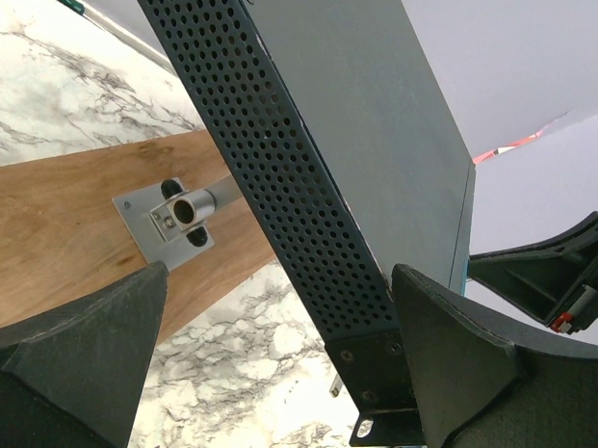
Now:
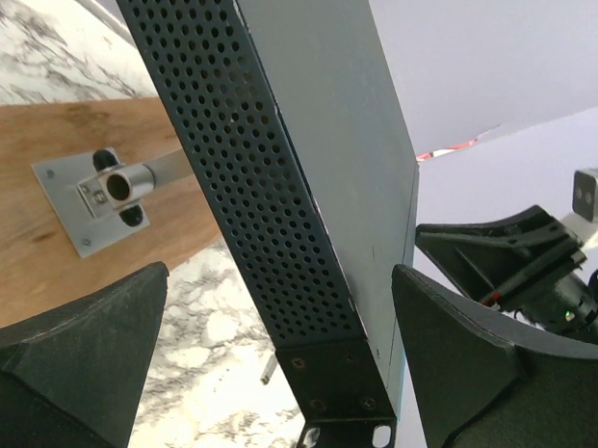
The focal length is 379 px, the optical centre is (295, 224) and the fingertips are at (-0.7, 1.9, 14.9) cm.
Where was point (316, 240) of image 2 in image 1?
[350, 236]
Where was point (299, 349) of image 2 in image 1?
[346, 341]
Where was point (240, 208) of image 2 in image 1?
[280, 214]
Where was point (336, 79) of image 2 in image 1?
[366, 89]
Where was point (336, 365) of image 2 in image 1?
[382, 356]
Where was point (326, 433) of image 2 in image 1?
[379, 423]
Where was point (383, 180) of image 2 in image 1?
[426, 180]
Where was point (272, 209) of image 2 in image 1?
[307, 212]
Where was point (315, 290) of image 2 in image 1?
[354, 284]
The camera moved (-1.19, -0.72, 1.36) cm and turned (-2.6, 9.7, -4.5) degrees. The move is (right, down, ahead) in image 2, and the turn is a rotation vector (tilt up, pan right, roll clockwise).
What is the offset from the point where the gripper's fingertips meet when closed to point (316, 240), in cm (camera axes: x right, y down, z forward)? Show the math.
Match in image 1: (350, 236)
Lens distortion: small
With the camera's turn undone = (350, 236) rotated by (2.6, -9.7, 4.5) degrees = (285, 220)
Shift in x = 285 - 316 = -31 px
Pixels from centre = 285 - 295 = -10 px
Depth = (focal length * move right - pixels from centre * move ahead) / shift = (379 * (-1.19) - (-10) * 1.36) / (-31) = (-451.01 - (-13.6)) / (-31) = -437.41 / (-31) = 14.1 cm
Right of the camera = (x - centre x) * depth / focal length = (316 - 295) * 14.1 / 379 = 0.8 cm
Down from the camera = (y - centre y) * depth / focal length = (240 - 224) * 14.1 / 379 = 0.6 cm
From the fingertips = (right, down, depth) - fingertips = (0.8, 0.6, 14.1) - (-0.7, 1.9, 14.9) = (1.5, -1.3, -0.8) cm
Between the fingers? maybe
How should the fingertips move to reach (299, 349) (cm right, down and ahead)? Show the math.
Match in image 1: (346, 341)
Lens distortion: small
With the camera's turn undone = (346, 341) rotated by (2.6, -9.7, 4.5) degrees = (273, 323)
Shift in x = 273 - 299 = -26 px
Pixels from centre = 273 - 295 = -22 px
Depth = (focal length * move right - pixels from centre * move ahead) / shift = (379 * (-1.19) - (-22) * 1.36) / (-26) = (-451.01 - (-29.92)) / (-26) = -421.09 / (-26) = 16.2 cm
Right of the camera = (x - centre x) * depth / focal length = (299 - 295) * 16.2 / 379 = 0.2 cm
Down from the camera = (y - centre y) * depth / focal length = (349 - 224) * 16.2 / 379 = 5.3 cm
From the fingertips = (right, down, depth) - fingertips = (0.2, 5.3, 16.2) - (-0.7, 1.9, 14.9) = (0.9, 3.4, 1.3) cm
Between the fingers? no
